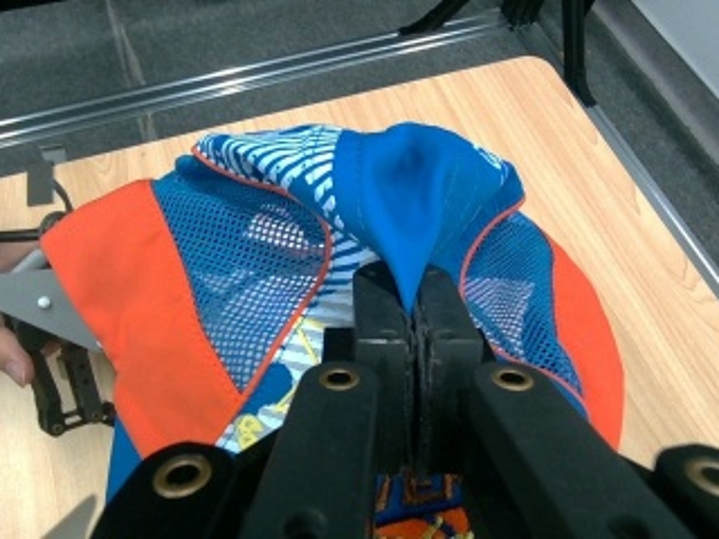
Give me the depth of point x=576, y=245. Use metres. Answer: 0.44
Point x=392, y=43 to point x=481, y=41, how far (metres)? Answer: 0.28
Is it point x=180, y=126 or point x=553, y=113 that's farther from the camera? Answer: point x=180, y=126
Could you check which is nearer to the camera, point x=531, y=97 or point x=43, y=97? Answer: point x=531, y=97
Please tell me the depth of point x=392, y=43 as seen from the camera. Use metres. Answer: 1.37
